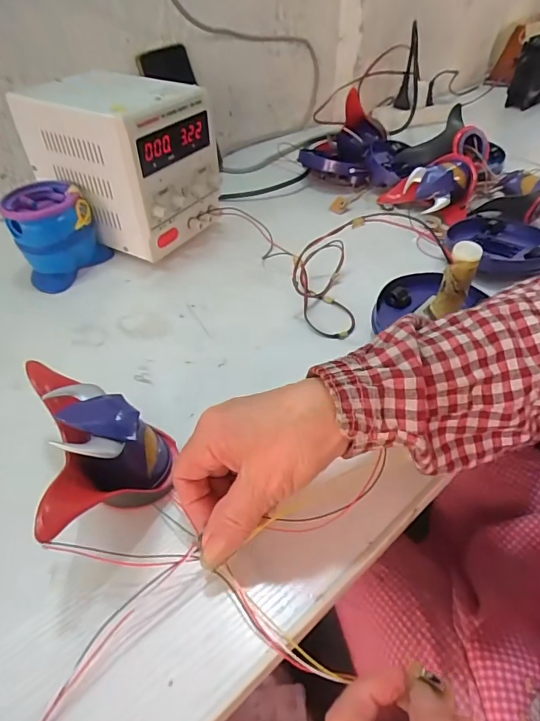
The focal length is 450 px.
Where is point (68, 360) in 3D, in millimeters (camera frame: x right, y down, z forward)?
(-177, 0, 392)

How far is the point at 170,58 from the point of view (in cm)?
59.1

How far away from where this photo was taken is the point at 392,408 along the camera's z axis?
232mm

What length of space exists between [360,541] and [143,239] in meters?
0.370

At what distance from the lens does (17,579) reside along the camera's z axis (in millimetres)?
266

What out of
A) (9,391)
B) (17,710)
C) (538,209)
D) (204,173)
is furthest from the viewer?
(538,209)

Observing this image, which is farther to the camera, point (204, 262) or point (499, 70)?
point (499, 70)

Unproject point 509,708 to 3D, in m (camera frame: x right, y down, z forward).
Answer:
(0.175, 0.254, 0.324)

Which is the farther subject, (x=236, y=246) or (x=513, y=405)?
(x=236, y=246)

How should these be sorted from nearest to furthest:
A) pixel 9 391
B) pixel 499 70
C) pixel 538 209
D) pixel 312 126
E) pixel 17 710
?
pixel 17 710 → pixel 9 391 → pixel 538 209 → pixel 312 126 → pixel 499 70

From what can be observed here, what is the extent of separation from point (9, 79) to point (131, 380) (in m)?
0.406

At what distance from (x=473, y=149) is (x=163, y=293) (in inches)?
19.19

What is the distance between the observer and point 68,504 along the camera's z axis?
0.239 metres

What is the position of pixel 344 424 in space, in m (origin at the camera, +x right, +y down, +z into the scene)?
(0.038, 0.032, 0.224)

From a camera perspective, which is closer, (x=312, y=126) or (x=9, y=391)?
(x=9, y=391)

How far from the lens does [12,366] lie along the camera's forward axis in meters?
0.378

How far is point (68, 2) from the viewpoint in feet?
1.653

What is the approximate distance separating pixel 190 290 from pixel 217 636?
32.4cm

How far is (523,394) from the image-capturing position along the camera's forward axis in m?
0.242

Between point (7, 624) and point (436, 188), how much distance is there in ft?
1.965

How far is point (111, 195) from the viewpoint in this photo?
463 millimetres

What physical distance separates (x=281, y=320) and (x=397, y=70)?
0.654m

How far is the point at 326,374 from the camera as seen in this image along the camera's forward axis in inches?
9.18
